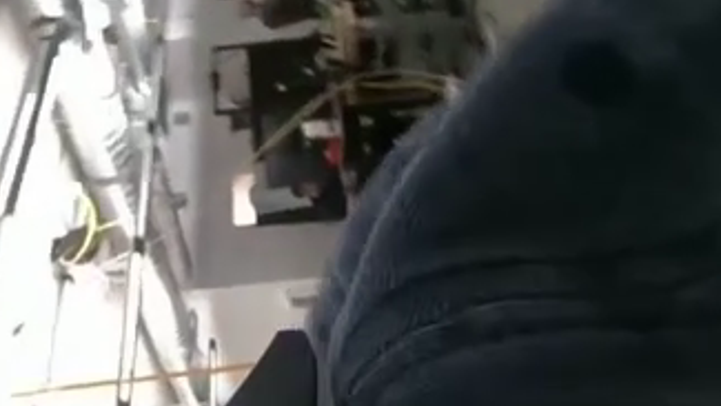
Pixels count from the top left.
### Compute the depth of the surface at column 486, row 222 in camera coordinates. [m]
Its depth is about 0.094 m.

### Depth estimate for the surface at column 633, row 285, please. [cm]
9.2 cm from the camera.

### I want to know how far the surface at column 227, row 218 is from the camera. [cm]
Maybe 540.0 cm.

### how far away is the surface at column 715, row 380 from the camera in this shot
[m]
Estimated at 0.087 m.

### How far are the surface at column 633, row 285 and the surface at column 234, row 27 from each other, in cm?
561.3 cm or so.

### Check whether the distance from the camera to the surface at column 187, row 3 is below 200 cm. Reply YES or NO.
NO

